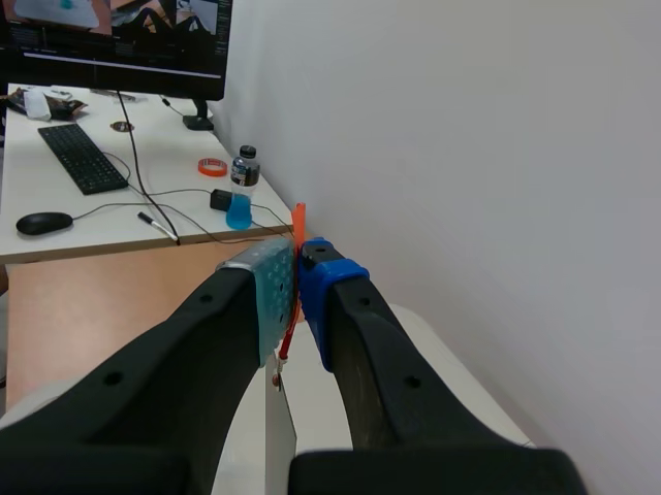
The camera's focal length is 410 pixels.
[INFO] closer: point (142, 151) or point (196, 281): point (196, 281)
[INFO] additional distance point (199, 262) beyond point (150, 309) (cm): 14.7
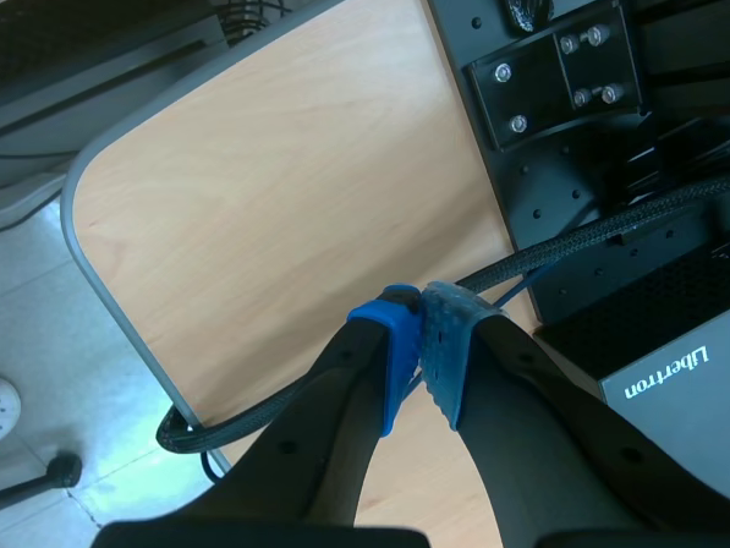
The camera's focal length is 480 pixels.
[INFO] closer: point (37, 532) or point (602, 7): point (602, 7)
